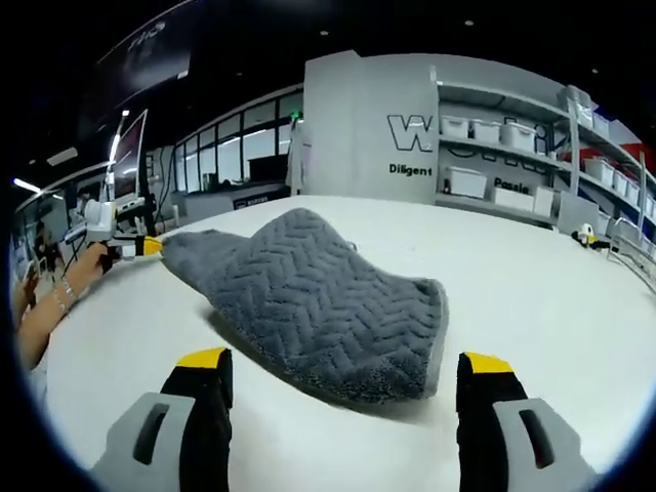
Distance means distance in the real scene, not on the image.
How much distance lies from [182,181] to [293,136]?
17.244 ft

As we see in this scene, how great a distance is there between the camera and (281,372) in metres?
0.142

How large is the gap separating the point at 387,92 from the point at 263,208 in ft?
7.746

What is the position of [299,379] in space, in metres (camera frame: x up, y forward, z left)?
(-0.087, 0.134, 0.029)

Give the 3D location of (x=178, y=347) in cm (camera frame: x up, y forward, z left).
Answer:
(-8.6, 14.7, 15.0)

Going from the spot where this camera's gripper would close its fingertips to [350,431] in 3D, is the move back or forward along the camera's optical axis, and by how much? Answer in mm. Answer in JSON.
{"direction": "back", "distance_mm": 29}

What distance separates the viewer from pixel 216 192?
207.8 centimetres

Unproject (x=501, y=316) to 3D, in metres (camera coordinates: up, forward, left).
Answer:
(-0.068, 0.187, -0.181)

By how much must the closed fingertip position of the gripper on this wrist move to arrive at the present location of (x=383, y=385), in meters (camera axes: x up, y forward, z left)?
(-0.014, -0.028, -0.012)

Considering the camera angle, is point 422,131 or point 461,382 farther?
point 422,131

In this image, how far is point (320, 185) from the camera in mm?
2722

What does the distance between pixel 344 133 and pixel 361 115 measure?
323mm

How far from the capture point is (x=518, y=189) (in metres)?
1.800

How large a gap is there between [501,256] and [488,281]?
0.141 m

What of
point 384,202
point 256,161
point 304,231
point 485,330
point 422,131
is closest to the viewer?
point 485,330

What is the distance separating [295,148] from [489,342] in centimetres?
272.1

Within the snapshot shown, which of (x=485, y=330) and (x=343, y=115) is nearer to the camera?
(x=485, y=330)

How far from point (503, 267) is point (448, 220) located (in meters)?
0.340

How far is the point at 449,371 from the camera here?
0.135 metres

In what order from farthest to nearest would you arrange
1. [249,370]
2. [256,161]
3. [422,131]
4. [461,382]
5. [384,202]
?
[256,161], [422,131], [384,202], [249,370], [461,382]

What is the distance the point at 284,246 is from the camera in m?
0.210

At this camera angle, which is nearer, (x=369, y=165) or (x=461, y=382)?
(x=461, y=382)

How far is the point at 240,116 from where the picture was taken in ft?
11.916

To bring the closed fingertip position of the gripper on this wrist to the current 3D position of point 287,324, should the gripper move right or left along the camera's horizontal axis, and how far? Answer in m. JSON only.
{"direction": "left", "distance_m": 0.050}

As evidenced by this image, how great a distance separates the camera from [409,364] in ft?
0.327

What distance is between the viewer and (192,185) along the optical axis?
16.522ft

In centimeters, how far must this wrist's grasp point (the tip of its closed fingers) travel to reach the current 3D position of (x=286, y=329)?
5.4
